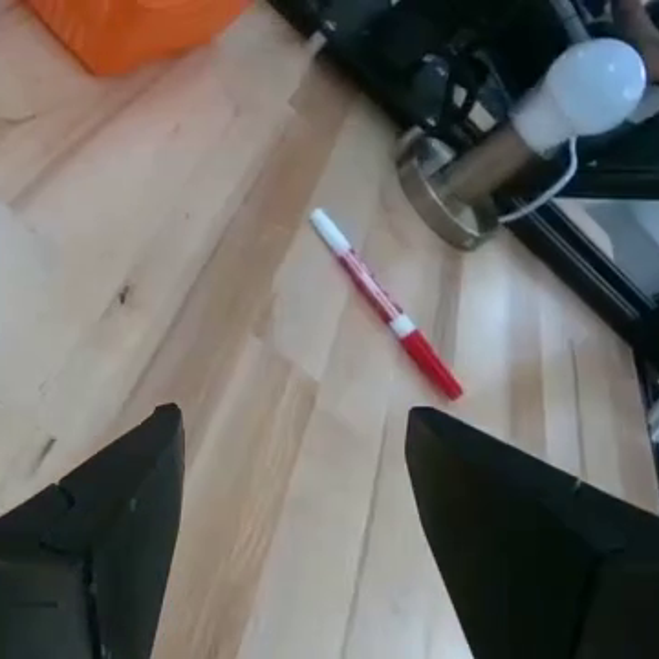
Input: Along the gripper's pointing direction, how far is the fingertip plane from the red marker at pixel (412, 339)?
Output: Something like 22.5 cm.
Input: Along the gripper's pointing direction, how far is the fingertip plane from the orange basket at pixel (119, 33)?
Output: Something like 20.5 cm.
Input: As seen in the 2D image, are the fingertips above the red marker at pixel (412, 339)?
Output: No.
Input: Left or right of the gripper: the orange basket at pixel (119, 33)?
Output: The answer is left.
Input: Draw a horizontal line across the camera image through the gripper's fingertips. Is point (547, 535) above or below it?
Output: In the camera image, point (547, 535) is below the gripper's fingertips.
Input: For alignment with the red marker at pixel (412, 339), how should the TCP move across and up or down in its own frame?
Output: Shift 8.4 cm right and 6.4 cm down.
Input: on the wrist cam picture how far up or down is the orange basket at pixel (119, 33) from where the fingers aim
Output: Just 9.3 cm up.
